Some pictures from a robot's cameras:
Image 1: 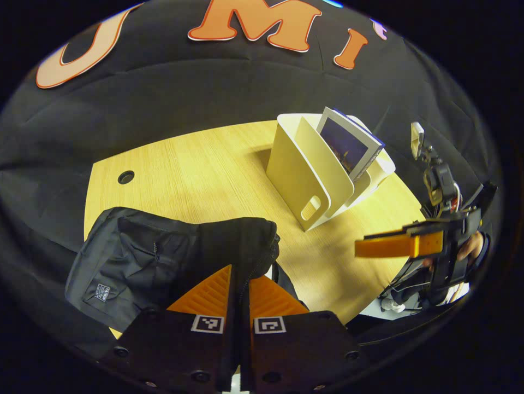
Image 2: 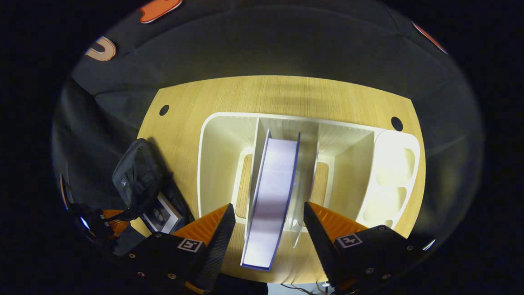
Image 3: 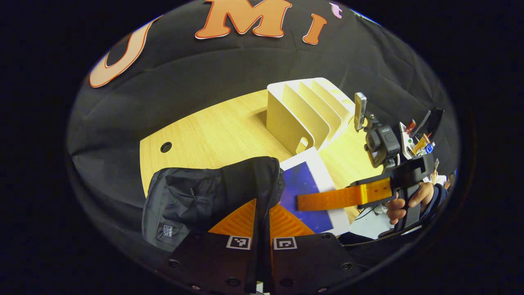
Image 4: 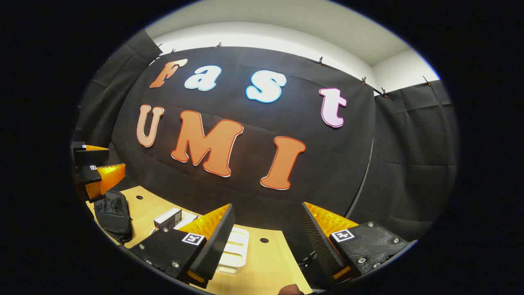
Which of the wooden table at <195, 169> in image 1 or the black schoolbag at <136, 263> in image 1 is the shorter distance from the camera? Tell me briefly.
Looks like the black schoolbag.
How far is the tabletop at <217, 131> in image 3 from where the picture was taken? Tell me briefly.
Its depth is about 50.1 centimeters.
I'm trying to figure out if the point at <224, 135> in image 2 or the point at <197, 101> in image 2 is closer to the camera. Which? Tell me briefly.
The point at <224, 135> in image 2 is closer to the camera.
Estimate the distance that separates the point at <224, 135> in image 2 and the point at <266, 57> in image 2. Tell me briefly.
About 26.6 centimeters, straight-line.
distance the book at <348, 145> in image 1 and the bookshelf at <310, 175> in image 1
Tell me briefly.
Approximately 13.7 centimeters.
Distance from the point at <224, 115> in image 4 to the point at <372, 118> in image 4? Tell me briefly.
Around 94.5 centimeters.
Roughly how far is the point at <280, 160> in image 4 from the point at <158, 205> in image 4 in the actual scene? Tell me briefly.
Around 84.6 centimeters, point to point.
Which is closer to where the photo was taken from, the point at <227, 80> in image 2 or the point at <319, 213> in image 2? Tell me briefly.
Closer: the point at <319, 213> in image 2
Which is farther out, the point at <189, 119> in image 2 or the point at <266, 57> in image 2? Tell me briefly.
It would be the point at <189, 119> in image 2.
